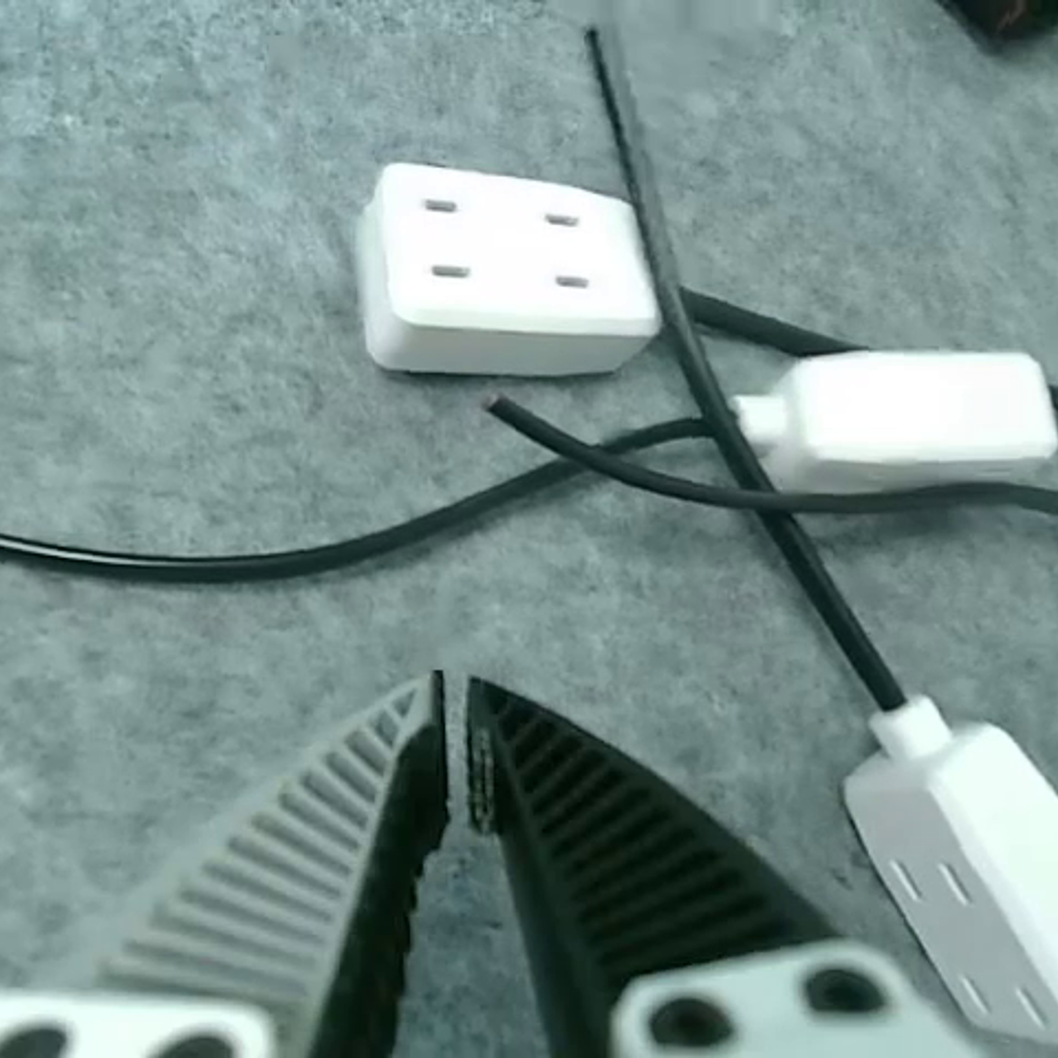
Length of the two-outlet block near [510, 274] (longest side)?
50 millimetres
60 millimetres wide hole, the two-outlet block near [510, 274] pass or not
yes
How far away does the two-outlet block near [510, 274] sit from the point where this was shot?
160 millimetres
